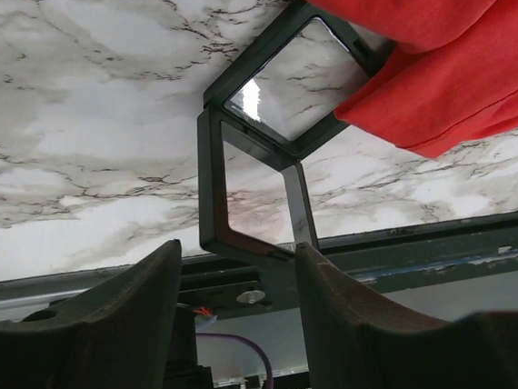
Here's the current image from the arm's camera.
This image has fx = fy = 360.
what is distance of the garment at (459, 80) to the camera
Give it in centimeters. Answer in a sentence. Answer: From the viewpoint of this photo, the garment at (459, 80) is 14.0 centimetres away.
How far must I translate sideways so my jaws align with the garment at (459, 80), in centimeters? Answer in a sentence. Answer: The left-right offset of the garment at (459, 80) with respect to the end effector is 8.9 centimetres right.
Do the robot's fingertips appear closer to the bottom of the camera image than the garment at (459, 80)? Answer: Yes.
